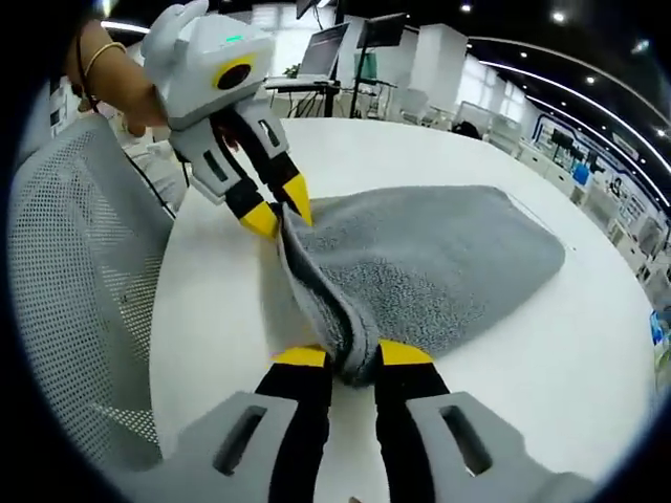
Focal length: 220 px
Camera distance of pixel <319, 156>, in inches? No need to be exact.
I'd say 13 inches.
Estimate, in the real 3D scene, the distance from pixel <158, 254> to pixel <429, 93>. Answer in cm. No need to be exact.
Straight line: 455 centimeters.
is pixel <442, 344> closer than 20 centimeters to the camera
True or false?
True.
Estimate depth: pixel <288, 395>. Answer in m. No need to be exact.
Maybe 0.06 meters.
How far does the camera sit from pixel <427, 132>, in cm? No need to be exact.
The camera is 67 centimeters from pixel <427, 132>.
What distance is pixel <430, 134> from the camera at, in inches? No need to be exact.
Maybe 26 inches.
